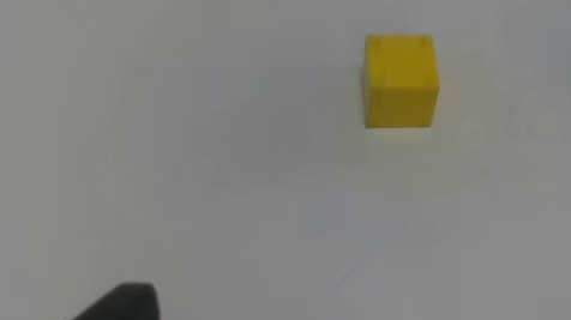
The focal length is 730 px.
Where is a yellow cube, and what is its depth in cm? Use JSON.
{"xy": [401, 79], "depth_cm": 41.2}
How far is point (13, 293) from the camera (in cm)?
36.3
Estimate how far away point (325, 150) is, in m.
0.429
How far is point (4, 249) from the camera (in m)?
0.377
